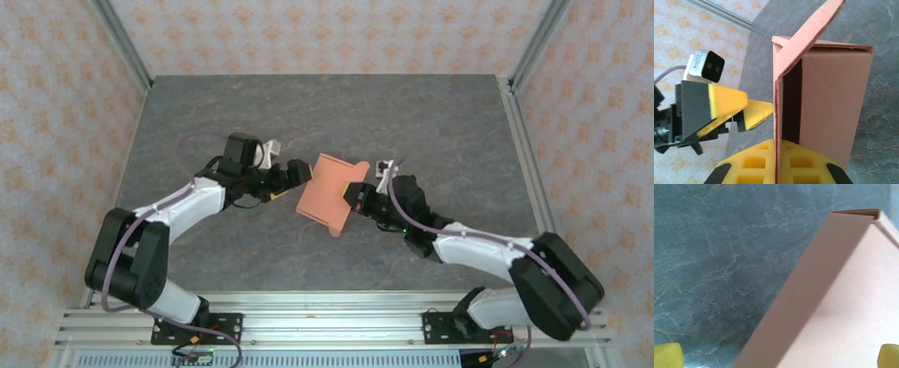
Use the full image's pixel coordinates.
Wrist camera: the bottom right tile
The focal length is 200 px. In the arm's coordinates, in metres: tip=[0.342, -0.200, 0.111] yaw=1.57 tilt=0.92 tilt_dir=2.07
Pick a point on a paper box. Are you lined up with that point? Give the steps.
Paper box: pixel (845, 309)
Going straight down, the gripper lands at: (687, 318)
Gap right in the picture ≈ 0.042 m
Gap up in the picture ≈ 0.016 m
Picture right, in the arm's axes = (cos(yaw), sin(yaw)) = (cos(1.57), sin(1.57)) = (0.001, 1.000)
Picture up, in the arm's axes = (-sin(yaw), cos(yaw)) = (-1.000, 0.001)
Move = gap right * picture right + gap up * picture up = 0.042 * (0.001, 1.000) + 0.016 * (-1.000, 0.001) = (-0.016, 0.042) m
New position = tip + move = (0.342, -0.200) + (-0.016, 0.042) = (0.326, -0.158) m
Length of the move = sqrt((-0.016)^2 + 0.042^2) = 0.045 m
Lined up (within 0.02 m)? 0.045 >= 0.02, so no
